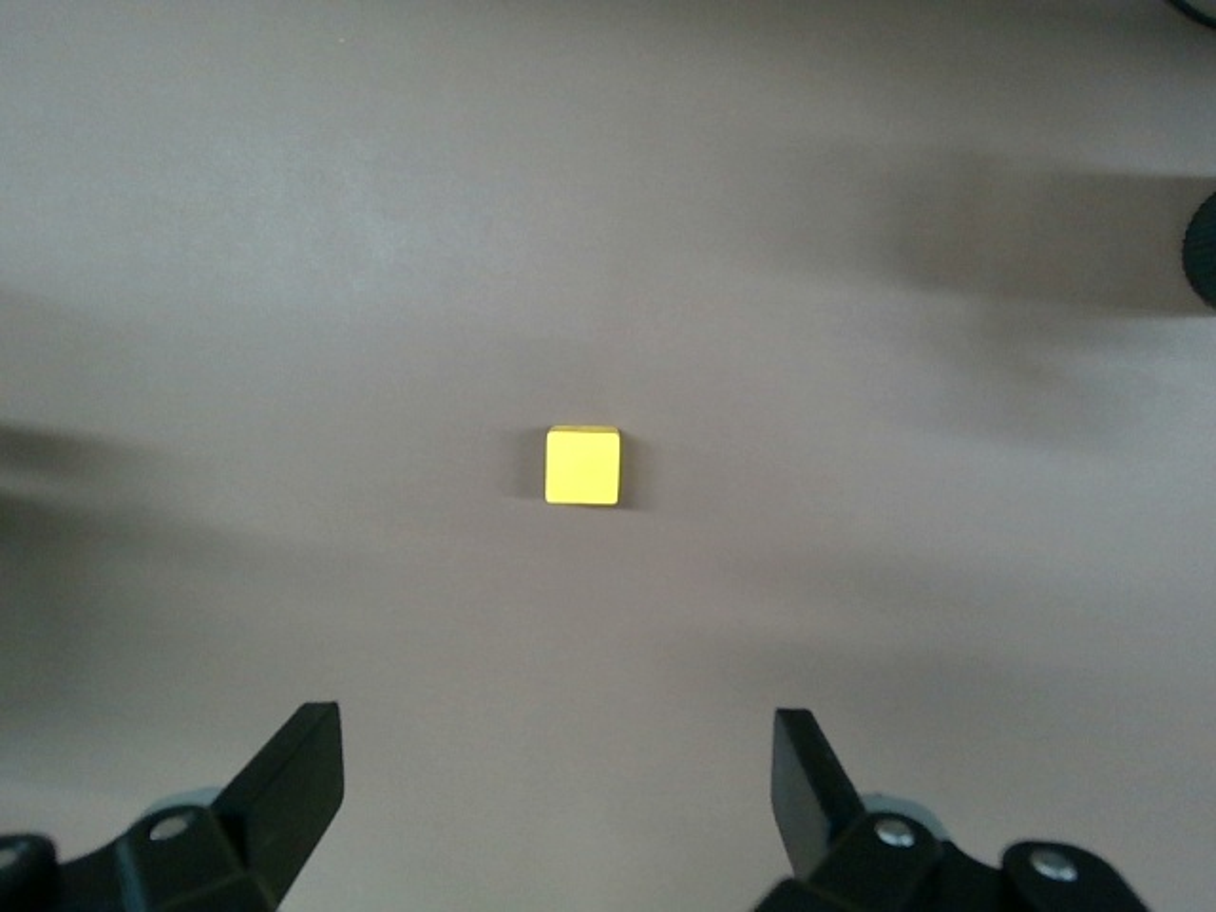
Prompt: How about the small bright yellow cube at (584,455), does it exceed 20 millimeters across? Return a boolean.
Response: True

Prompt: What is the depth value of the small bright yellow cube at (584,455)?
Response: 49.5 centimeters

